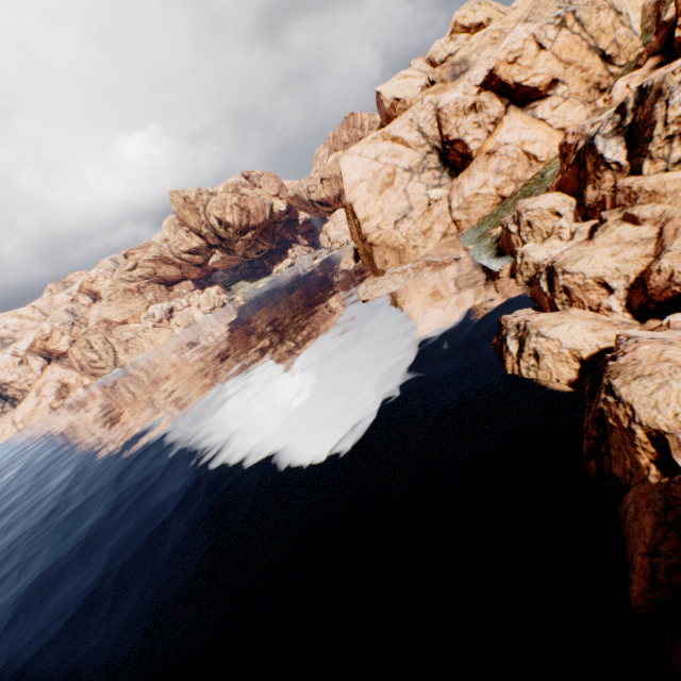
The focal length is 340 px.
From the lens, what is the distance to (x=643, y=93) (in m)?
21.4

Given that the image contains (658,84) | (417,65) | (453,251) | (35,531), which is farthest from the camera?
(417,65)

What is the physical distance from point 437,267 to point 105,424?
190 feet

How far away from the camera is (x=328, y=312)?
162 feet

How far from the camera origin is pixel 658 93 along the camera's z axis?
2005 cm

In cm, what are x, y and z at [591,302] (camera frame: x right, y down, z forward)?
(1352, -204, 1838)

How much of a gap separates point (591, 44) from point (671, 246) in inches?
1983

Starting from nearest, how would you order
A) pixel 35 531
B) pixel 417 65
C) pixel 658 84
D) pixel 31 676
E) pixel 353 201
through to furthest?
pixel 31 676 → pixel 658 84 → pixel 35 531 → pixel 353 201 → pixel 417 65

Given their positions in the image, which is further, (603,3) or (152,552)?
(603,3)

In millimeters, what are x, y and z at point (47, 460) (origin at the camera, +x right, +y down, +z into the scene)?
(-46948, 19171, 54531)

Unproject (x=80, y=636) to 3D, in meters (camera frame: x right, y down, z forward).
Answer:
(-13.05, 14.86, 17.08)

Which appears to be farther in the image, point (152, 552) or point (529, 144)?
point (529, 144)

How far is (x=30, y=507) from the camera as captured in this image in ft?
126

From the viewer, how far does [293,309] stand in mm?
64250

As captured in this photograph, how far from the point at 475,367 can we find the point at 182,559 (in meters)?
19.6

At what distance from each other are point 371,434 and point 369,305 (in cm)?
2434

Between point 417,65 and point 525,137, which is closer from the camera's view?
point 525,137

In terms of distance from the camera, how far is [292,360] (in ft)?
126

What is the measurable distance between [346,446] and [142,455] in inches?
1042

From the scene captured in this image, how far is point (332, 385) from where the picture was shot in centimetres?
2786

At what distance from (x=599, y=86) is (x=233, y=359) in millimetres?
65220

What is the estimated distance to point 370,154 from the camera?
59781 mm

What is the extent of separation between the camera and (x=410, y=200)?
5809 cm
